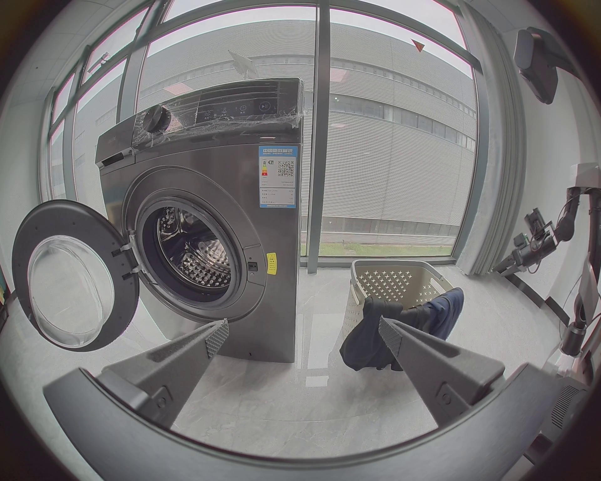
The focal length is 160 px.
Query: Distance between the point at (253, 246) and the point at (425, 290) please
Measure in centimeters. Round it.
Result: Looks like 72 centimeters.
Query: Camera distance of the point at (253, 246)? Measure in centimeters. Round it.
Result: The camera is 33 centimeters from the point at (253, 246).
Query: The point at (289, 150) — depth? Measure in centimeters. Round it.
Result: I'd estimate 25 centimeters.
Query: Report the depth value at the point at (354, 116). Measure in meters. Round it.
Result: Estimated at 0.81 meters.
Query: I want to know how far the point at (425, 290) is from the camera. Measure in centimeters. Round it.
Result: The point at (425, 290) sits about 58 centimeters away.
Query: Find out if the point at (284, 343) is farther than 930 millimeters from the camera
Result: Nope
